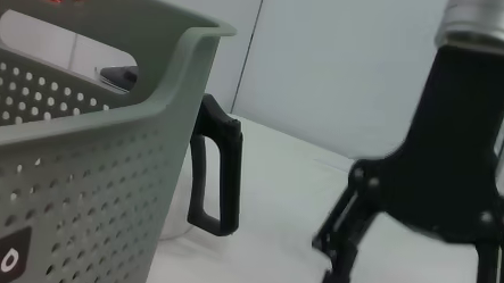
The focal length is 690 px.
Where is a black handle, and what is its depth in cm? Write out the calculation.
Position in the image: (216, 126)
Endpoints: (213, 234), (217, 103)
Size in the image = √((217 - 213)² + (234 - 103)²) = 131 px
Physical size ≈ 10.1 cm
Depth = focal length · physical size / size in the image = 690 · 10.1 / 131 = 53.2 cm
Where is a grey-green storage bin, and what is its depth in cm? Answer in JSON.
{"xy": [65, 161], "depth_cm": 26.8}
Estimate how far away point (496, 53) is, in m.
0.35
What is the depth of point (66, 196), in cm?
27.8
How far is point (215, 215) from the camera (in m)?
0.60
